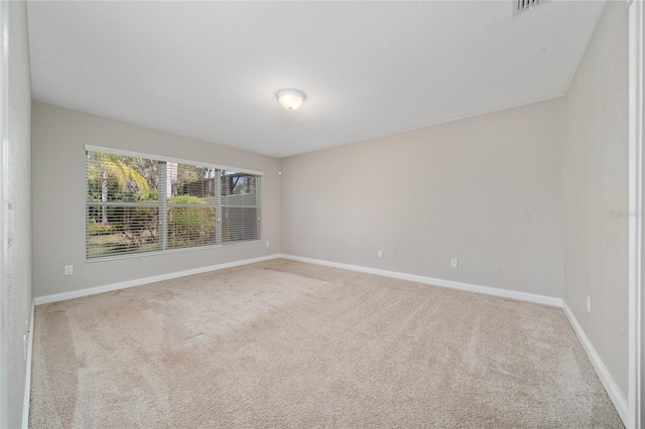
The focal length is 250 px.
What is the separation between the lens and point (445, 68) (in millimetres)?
2396

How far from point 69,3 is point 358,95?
8.00ft

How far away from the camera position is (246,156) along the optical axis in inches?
213

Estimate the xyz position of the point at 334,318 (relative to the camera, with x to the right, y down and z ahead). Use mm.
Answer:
(123, 1104, 2662)

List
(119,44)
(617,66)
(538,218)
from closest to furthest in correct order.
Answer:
(617,66)
(119,44)
(538,218)

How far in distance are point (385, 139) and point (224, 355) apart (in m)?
3.92

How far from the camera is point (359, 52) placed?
7.07ft

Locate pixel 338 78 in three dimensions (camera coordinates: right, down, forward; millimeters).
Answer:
(158, -1381, 2545)

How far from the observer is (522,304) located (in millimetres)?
3010

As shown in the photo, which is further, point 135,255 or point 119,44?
point 135,255

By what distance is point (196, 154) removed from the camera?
4.53m

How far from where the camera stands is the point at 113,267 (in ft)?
11.8

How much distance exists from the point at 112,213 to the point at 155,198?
607 mm

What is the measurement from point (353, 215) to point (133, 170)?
369 centimetres

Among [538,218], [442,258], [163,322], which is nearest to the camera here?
[163,322]

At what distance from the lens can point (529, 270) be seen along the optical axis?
3125 millimetres

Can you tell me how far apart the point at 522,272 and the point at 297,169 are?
4.42 metres

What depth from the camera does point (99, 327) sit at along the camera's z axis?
2.44 metres

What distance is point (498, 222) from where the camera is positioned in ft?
11.0

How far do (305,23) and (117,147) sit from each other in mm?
3419

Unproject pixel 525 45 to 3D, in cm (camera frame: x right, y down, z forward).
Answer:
(168, -140, 208)

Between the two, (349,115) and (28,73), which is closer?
(28,73)
